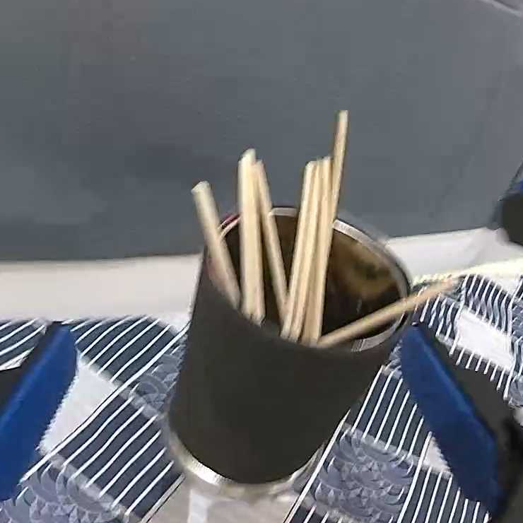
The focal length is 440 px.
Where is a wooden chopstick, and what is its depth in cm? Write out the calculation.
Pixel: (271, 231)
Opposite edges: (257, 160), (285, 315)
Apparent span = √((285 - 257)² + (315 - 160)²) = 158 px
Real span ≈ 8.4 cm
Distance from the camera = focal length · real span / apparent span = 440 · 8.4 / 158 = 23.4 cm
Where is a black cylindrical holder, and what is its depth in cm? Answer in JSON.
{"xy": [259, 401], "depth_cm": 18.6}
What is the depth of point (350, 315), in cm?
24.3
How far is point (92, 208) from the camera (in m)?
0.357
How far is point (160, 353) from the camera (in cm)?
33.0
